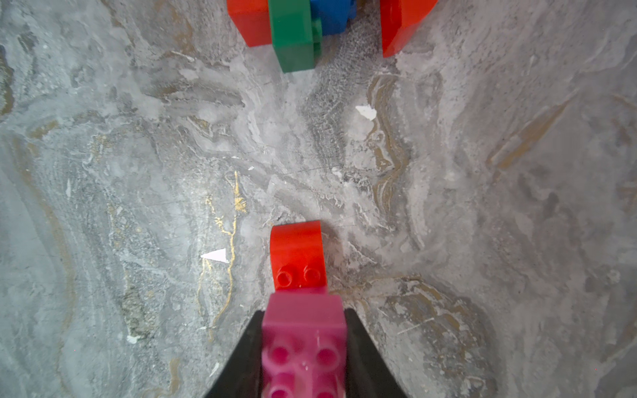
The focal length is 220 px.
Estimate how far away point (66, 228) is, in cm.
15.9
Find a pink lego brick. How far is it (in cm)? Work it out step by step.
Pixel: (304, 354)
Opposite edges: (262, 344), (345, 345)
Size in the image = sqrt((345 - 262)**2 + (345 - 344)**2) = 83 px
Real size ~ 2.8 cm
Distance from the camera = focal length * real size / size in the image = 220 * 2.8 / 83 = 7.4 cm
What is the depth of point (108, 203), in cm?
15.4
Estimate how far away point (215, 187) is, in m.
0.148
